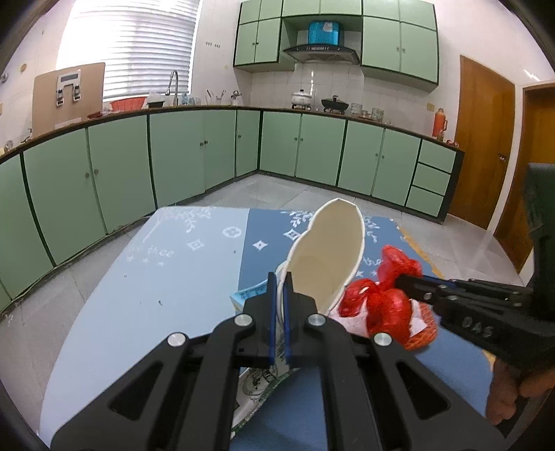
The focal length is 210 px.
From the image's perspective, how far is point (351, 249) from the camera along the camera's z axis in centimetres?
12.3

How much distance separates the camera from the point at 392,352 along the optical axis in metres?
0.05

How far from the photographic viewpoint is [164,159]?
1254 millimetres

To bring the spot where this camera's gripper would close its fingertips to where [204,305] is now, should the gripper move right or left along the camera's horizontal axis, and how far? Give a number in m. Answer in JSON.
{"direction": "left", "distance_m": 0.085}

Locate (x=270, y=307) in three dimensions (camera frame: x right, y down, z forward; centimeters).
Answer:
(-0.4, 3.4, 8.6)

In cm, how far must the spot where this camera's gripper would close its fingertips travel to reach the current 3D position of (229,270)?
16.1

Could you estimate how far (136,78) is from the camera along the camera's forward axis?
3.745 feet

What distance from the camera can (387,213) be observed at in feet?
5.70

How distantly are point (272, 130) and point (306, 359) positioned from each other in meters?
2.32

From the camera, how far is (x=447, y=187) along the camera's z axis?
1484 mm

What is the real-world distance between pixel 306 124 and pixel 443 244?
165.8cm

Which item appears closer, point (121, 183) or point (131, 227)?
point (121, 183)

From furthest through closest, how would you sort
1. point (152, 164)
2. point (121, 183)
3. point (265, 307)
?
point (152, 164), point (121, 183), point (265, 307)

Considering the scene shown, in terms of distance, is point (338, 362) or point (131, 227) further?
point (131, 227)

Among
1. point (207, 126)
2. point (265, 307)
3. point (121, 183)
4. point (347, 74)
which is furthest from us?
point (347, 74)

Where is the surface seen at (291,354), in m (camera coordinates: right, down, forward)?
(0.004, 0.043, 0.063)

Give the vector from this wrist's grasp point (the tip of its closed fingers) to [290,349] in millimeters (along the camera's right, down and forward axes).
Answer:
(4, 8, -65)

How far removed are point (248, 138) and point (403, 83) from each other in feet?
6.00

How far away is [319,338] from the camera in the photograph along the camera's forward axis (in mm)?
67

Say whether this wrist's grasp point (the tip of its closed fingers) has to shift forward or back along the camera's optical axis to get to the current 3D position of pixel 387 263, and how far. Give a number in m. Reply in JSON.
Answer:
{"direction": "forward", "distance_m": 0.022}

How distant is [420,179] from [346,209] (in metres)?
1.98

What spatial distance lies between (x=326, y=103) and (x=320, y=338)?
7.597 feet

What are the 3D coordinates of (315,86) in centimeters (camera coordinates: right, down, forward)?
(43.8, -169.9, 213.7)

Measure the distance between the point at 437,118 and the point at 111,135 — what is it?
258.4 centimetres

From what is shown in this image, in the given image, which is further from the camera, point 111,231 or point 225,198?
point 225,198

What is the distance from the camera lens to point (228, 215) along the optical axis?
0.40 m

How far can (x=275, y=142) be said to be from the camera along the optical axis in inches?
84.82
